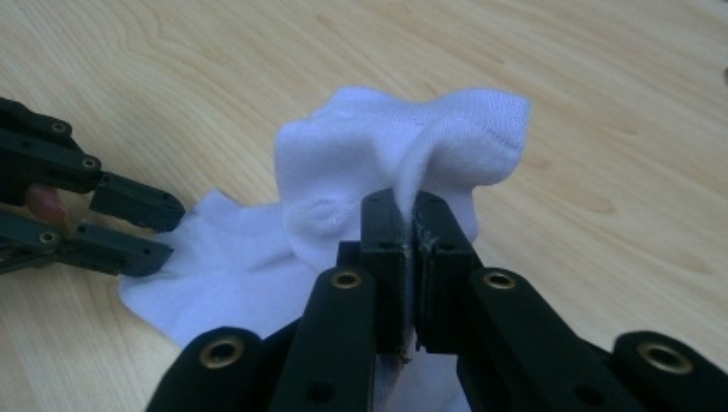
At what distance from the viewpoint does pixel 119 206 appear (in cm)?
18.2

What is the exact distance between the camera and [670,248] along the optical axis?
7.68 inches

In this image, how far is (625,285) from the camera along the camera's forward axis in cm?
18.5

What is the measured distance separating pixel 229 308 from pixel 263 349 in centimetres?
13.2

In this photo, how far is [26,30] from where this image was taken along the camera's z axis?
30.5 cm

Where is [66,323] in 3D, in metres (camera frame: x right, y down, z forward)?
(-0.145, 0.058, 0.181)

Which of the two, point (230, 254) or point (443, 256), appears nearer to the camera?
point (443, 256)

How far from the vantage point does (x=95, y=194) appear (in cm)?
17.5

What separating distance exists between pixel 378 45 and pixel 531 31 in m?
0.12

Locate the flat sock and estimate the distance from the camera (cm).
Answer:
(217, 265), 19.0 cm

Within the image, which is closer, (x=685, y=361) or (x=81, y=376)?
(x=685, y=361)

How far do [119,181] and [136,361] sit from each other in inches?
3.36

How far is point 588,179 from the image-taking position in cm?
21.9

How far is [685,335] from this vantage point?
6.78 inches

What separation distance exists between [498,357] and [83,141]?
282 mm

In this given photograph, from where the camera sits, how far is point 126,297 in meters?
0.18

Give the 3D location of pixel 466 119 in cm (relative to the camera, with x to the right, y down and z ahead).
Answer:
(2.7, -2.3, 9.9)

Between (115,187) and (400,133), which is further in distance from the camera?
(115,187)
